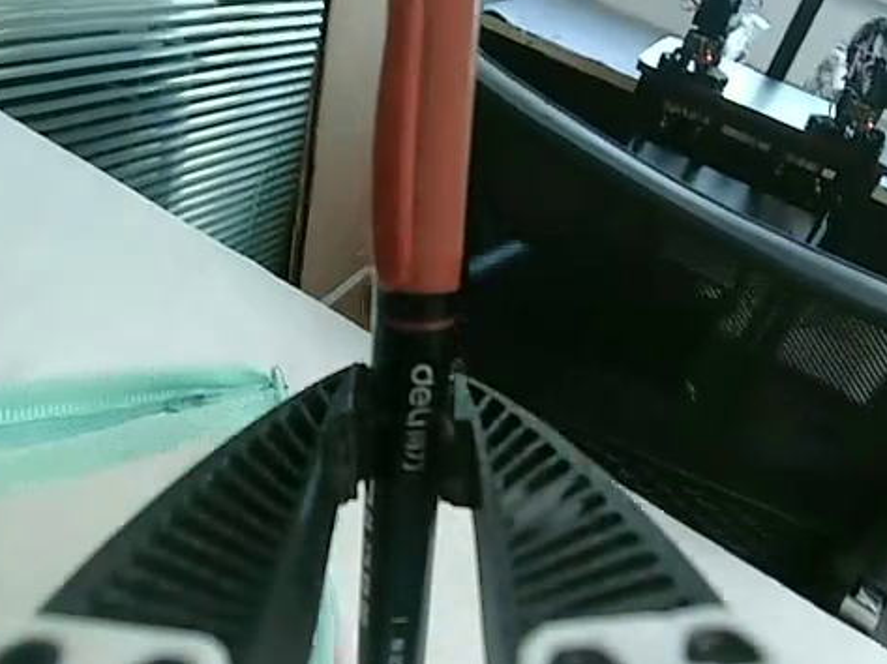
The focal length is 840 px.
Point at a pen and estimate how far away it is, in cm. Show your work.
Pixel: (426, 94)
Edge pixels: (373, 329), (453, 334)
Apparent size = √((453 - 373)² + (334 - 329)²) = 80 px
Real size ≈ 1.2 cm
Distance from the camera = focal length × real size / apparent size = 840 × 1.2 / 80 = 12.6 cm
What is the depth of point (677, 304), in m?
0.612
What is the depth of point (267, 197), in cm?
129.7
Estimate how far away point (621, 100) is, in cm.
155.3
